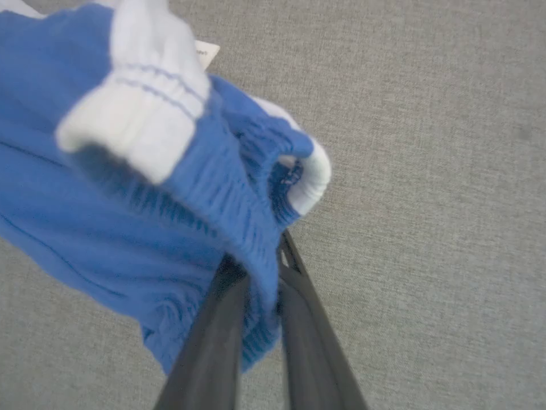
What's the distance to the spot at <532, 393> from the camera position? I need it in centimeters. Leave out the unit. 14.0
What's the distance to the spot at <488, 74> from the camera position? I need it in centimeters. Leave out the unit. 16.1
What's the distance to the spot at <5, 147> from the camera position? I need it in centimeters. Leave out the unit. 10.8
